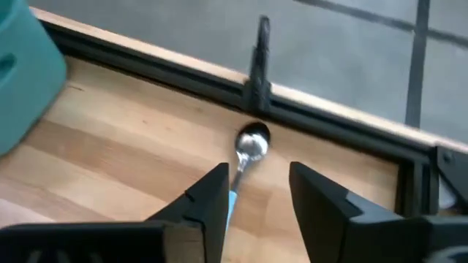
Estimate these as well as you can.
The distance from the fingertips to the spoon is 4 inches.
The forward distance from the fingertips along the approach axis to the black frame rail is 4 inches.
